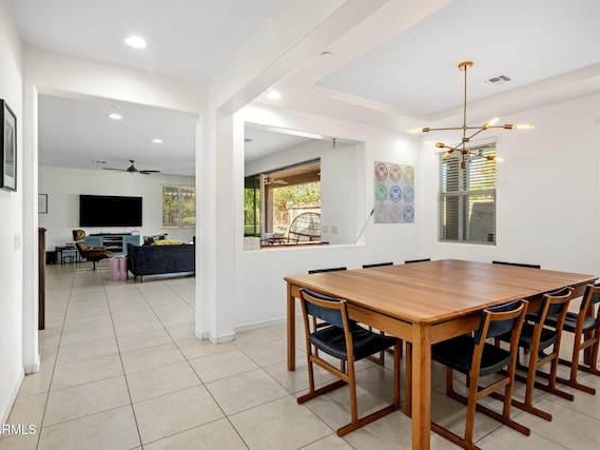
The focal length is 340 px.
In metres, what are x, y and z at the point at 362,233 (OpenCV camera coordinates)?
(0.89, 0.12, 4.90)

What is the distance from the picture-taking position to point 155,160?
8356mm

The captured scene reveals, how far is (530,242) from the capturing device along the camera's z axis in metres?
4.25

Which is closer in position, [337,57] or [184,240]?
[337,57]

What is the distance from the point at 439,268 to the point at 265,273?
1.92 metres

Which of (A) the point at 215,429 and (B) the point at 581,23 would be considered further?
(B) the point at 581,23

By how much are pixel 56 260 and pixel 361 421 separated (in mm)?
10179

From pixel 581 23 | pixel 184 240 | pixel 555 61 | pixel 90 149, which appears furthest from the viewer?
pixel 184 240

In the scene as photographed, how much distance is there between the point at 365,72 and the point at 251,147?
3806mm

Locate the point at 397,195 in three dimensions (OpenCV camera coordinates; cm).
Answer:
(148, -45, 521)

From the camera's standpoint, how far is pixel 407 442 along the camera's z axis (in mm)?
1944

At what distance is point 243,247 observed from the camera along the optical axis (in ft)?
12.8

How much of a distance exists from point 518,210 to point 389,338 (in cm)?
311

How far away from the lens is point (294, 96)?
148 inches

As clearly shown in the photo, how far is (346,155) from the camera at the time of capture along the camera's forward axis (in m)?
5.51

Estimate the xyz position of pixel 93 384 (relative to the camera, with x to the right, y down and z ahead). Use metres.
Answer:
(-1.60, 1.23, 2.62)

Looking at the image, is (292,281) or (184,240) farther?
(184,240)

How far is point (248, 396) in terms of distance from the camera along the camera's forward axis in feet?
8.01

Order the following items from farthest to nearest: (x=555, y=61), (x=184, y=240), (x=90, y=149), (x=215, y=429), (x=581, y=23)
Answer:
(x=184, y=240), (x=90, y=149), (x=555, y=61), (x=581, y=23), (x=215, y=429)

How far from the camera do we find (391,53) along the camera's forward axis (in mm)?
3030

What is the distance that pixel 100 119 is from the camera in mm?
4985

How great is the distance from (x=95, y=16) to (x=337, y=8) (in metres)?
1.81

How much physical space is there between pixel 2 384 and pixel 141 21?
8.46 ft
